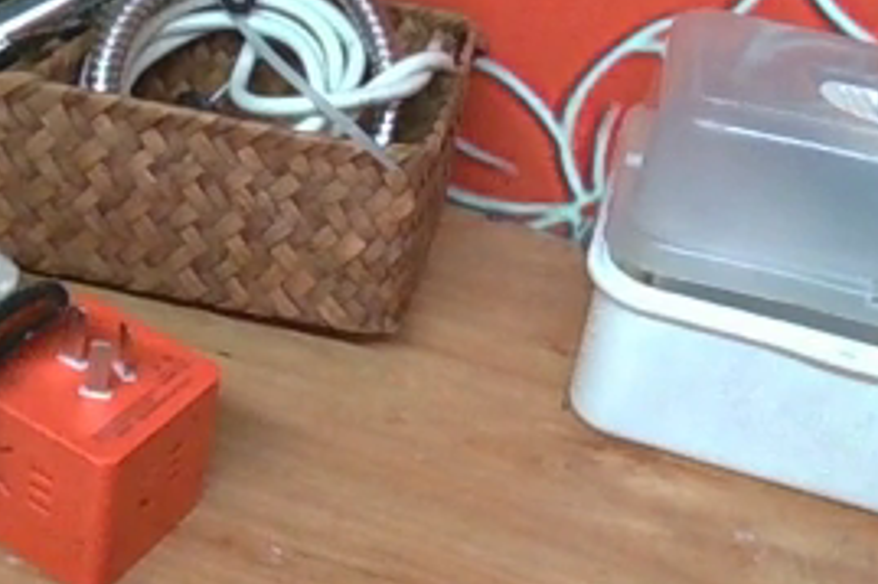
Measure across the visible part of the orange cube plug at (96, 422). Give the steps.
True size ≈ 8.2 cm
Endpoints: (17, 556), (153, 329)
Apparent size = √((153 - 17)² + (556 - 329)²) = 265 px
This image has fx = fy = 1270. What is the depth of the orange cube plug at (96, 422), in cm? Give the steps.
Depth = focal length · true size / apparent size = 1270 · 8.2 / 265 = 39.3 cm
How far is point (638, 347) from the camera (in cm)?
46.2
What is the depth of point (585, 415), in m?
0.493
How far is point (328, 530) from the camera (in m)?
0.429
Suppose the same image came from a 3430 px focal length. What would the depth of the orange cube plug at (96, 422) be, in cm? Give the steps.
Depth = focal length · true size / apparent size = 3430 · 8.2 / 265 = 106.1 cm
